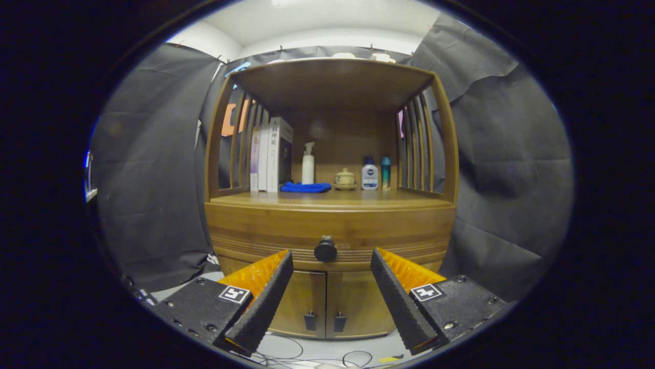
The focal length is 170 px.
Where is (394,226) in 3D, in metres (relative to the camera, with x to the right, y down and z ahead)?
(0.113, 0.082, 0.276)

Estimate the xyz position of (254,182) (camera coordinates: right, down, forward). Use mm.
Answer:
(-247, -17, 482)

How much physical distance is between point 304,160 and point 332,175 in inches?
4.96

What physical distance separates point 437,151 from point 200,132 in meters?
1.643

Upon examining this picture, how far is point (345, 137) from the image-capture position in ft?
2.050

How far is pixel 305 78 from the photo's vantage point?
359mm

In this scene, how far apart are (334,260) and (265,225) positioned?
0.487 ft

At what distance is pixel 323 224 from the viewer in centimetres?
27.8

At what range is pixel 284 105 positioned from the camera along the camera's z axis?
549 millimetres

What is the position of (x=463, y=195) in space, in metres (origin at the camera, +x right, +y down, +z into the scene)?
(0.711, 0.051, 0.676)

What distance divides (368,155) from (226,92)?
55.2cm

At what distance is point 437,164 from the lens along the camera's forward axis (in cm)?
90.7

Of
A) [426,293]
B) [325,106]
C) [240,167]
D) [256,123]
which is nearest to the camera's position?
[426,293]

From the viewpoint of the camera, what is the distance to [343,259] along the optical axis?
27.8cm

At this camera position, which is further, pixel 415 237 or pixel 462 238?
pixel 462 238

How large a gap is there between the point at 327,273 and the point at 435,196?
1.050 feet

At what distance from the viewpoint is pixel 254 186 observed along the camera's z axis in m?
0.484

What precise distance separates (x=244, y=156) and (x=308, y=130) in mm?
288

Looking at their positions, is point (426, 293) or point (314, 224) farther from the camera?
point (314, 224)

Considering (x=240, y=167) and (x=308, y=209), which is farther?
(x=240, y=167)

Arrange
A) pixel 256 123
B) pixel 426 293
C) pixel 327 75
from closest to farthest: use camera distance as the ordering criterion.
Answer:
pixel 426 293
pixel 327 75
pixel 256 123

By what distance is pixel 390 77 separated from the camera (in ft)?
1.085

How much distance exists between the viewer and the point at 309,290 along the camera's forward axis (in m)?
0.280
